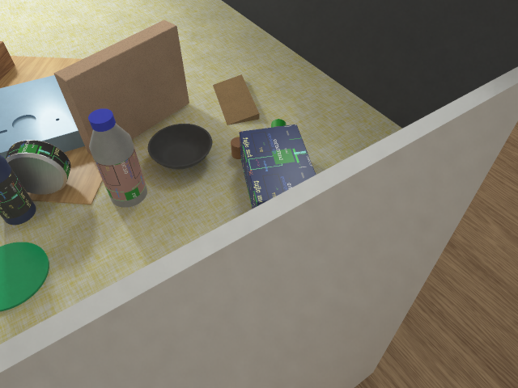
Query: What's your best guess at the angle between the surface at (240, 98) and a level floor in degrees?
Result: around 12°
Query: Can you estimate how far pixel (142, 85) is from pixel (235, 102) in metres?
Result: around 0.174 m
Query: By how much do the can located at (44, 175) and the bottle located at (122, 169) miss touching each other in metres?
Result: around 0.053 m
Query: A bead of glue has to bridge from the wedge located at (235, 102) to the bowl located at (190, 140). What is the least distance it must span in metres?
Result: around 0.061 m
